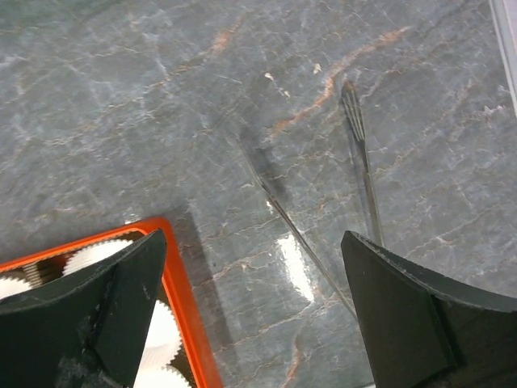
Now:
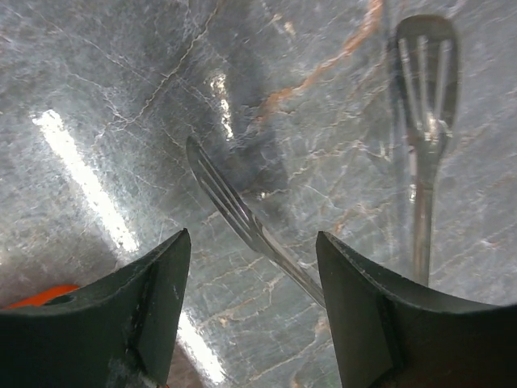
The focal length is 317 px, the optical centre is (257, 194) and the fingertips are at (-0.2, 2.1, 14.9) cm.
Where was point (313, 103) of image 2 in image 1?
[300, 129]
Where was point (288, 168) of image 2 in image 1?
[287, 163]
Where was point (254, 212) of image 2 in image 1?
[268, 188]
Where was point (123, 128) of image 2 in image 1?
[206, 133]
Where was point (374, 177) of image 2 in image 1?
[341, 175]
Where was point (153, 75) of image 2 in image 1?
[223, 111]
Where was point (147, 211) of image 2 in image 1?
[209, 178]
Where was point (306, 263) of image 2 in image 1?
[301, 230]
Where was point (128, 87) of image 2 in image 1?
[211, 115]
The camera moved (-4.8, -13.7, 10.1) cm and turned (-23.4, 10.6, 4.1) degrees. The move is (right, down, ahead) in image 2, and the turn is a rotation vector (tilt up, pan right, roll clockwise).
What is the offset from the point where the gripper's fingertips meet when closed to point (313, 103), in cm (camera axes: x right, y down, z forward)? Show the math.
Same point in image 1: (300, 129)
Lens distortion: small
With the camera's turn undone = (300, 129) rotated by (23.4, -10.6, -4.1) degrees = (232, -28)
Shift in y = -28 − 103 = -131 px
Pixels from centre = -28 − 194 = -222 px
Depth = (focal length × move down − pixels from centre × move ahead) ÷ shift = (317 × (-13.7) − (-222) × 10.1) ÷ (-131) = (-4342.9 − (-2242.2)) ÷ (-131) = -2100.7 ÷ (-131) = 16.0 cm
Right of the camera = (x − centre x) × depth ÷ focal length = (313 − 257) × 16.0 ÷ 317 = 2.8 cm
Down from the camera = (y − centre y) × depth ÷ focal length = (103 − 194) × 16.0 ÷ 317 = -4.6 cm
From the fingertips = (right, down, depth) − fingertips = (2.8, -4.6, 16.0) − (-0.2, 2.1, 14.9) = (3.0, -6.7, 1.1) cm
Is that point where the fingertips would close? no
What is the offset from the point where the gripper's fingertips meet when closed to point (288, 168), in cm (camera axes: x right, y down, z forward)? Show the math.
Same point in image 1: (287, 163)
Lens distortion: small
With the camera's turn undone = (287, 163) rotated by (23.4, -10.6, -4.1) degrees = (220, 18)
Shift in y = 18 − 168 = -150 px
Pixels from centre = 18 − 194 = -176 px
Depth = (focal length × move down − pixels from centre × move ahead) ÷ shift = (317 × (-13.7) − (-176) × 10.1) ÷ (-150) = (-4342.9 − (-1777.6)) ÷ (-150) = -2565.3 ÷ (-150) = 17.1 cm
Right of the camera = (x − centre x) × depth ÷ focal length = (288 − 257) × 17.1 ÷ 317 = 1.7 cm
Down from the camera = (y − centre y) × depth ÷ focal length = (168 − 194) × 17.1 ÷ 317 = -1.4 cm
From the fingertips = (right, down, depth) − fingertips = (1.7, -1.4, 17.1) − (-0.2, 2.1, 14.9) = (1.9, -3.5, 2.2) cm
Is that point where the fingertips would close? no
